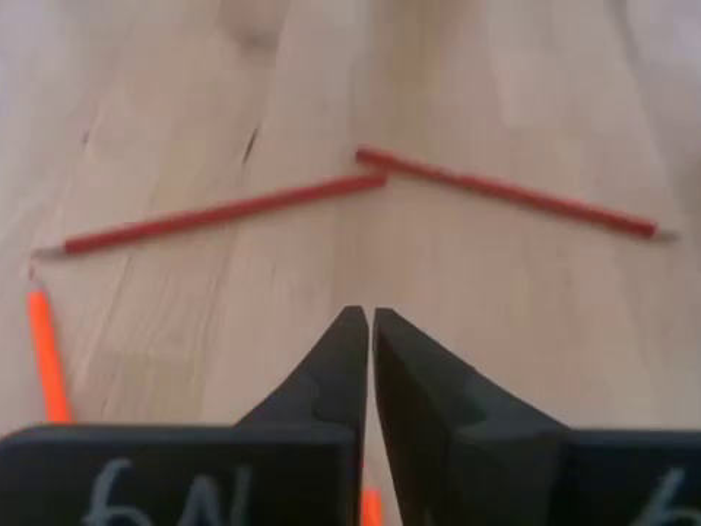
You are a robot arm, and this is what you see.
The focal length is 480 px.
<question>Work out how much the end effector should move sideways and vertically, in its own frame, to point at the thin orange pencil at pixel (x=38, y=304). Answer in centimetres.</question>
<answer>13.2 cm left, 3.3 cm down</answer>
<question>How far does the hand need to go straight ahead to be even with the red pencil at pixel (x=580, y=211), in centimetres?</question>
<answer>14.7 cm</answer>
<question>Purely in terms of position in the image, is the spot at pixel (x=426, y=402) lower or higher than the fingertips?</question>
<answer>Lower</answer>
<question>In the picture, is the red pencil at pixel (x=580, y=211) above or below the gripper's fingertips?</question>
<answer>Above</answer>
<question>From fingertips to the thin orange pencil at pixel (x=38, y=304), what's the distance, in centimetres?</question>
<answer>16.1 cm</answer>
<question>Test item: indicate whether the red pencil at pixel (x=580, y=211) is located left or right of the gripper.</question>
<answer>Right</answer>
